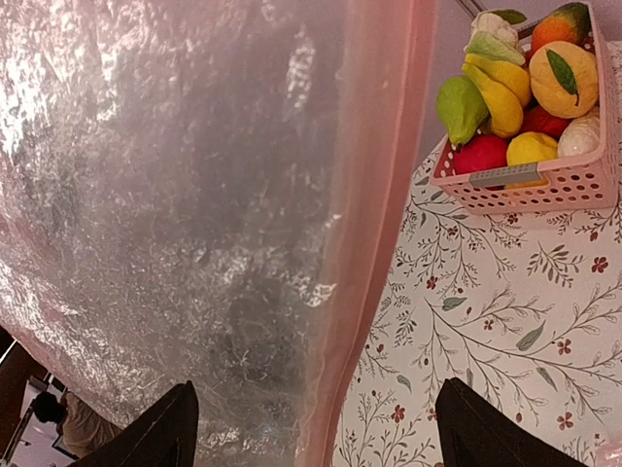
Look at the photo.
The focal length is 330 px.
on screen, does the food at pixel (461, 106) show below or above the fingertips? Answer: above
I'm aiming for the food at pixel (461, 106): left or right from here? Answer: right
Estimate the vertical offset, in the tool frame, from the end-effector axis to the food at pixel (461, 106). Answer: 75 millimeters up
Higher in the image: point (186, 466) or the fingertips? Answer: the fingertips
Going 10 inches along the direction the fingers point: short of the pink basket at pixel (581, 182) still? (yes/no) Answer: no
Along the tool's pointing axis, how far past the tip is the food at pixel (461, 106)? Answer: about 287 millimeters
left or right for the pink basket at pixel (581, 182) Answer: right
